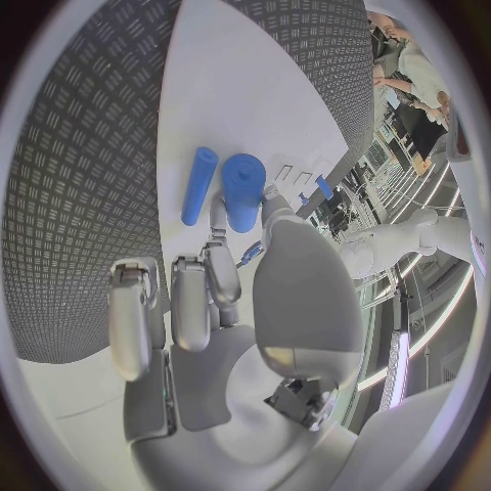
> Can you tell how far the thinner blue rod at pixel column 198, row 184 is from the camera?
It's 8.0 centimeters away.
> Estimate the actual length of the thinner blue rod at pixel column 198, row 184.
4.9 centimeters end to end.
